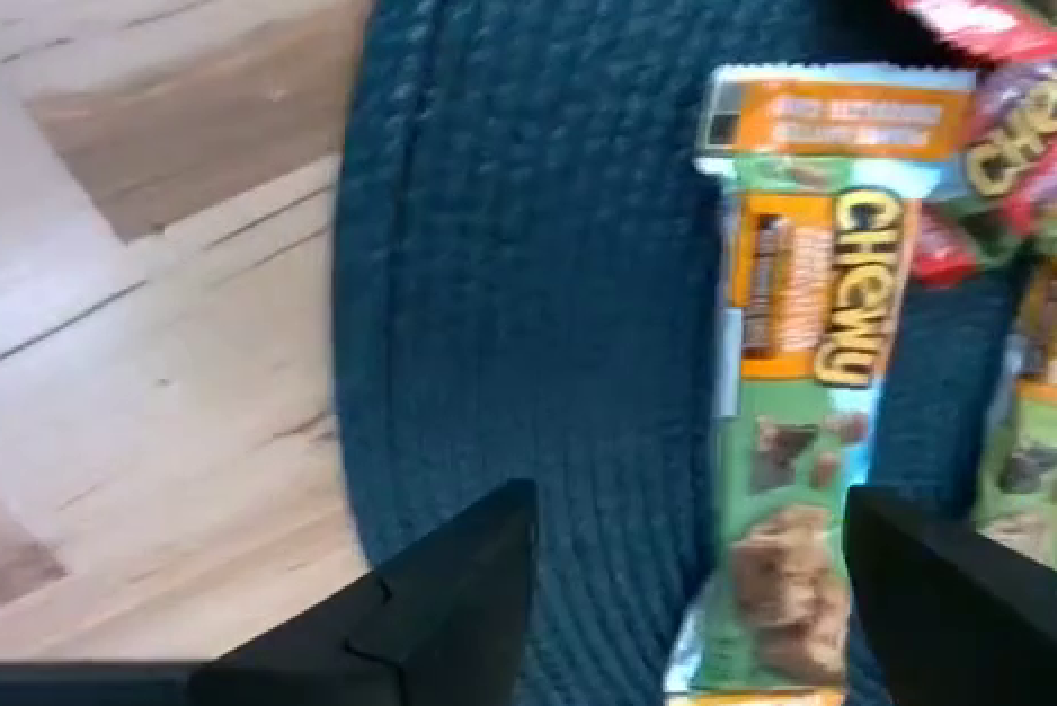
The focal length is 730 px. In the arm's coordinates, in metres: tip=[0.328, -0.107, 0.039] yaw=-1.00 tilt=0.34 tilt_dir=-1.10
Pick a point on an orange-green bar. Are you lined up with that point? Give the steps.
Orange-green bar: pixel (798, 422)
Going straight down, the gripper lands at: (625, 423)
Error right in the image ≈ 0.028 m
Error up in the image ≈ 0.002 m
Image right, in the arm's axes = (cos(yaw), sin(yaw)) = (cos(-1.00), sin(-1.00)) = (0.540, -0.841)
Image up, in the arm's axes = (-sin(yaw), cos(yaw)) = (0.841, 0.540)
Move = error right × image right + error up × image up = 0.028 × (0.540, -0.841) + 0.002 × (0.841, 0.540) = (0.017, -0.022) m
Target = tip + move = (0.328, -0.107) + (0.017, -0.022) = (0.345, -0.129) m
Distance to move = √(0.017² + (-0.022)²) = 0.028 m
Lined up (within 0.02 m)? 0.028 ≥ 0.02, so no
